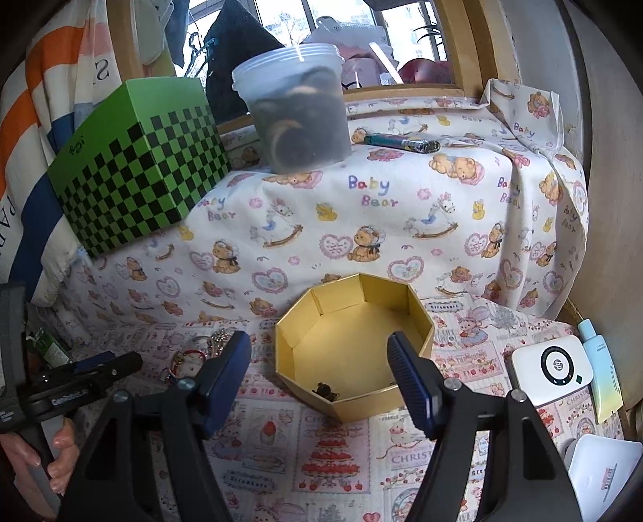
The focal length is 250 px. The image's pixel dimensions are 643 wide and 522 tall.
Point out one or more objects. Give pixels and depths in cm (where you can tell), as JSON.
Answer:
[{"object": "clear tub", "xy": [299, 109]}, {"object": "yellow octagonal box", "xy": [354, 345], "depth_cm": 21.3}]

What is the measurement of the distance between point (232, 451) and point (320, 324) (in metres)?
0.15

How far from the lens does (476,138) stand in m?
0.20

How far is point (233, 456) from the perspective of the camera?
0.479 feet

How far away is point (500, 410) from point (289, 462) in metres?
0.15

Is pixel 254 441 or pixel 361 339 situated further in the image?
pixel 361 339

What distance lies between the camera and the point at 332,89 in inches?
6.06

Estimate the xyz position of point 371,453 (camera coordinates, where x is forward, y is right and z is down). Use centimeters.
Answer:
(13.5, 3.6, 12.8)

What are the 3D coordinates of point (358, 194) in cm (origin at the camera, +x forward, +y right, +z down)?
(17.6, 2.9, -5.7)

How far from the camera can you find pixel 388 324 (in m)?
0.22

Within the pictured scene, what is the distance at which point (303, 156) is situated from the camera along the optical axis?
183mm

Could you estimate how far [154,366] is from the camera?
0.23 meters

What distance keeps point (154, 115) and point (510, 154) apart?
11.66 inches

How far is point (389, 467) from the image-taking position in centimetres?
12.2

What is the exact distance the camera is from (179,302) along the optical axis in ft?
0.88

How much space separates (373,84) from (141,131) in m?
0.31

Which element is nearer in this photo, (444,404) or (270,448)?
(444,404)

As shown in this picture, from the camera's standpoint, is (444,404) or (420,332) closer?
(444,404)
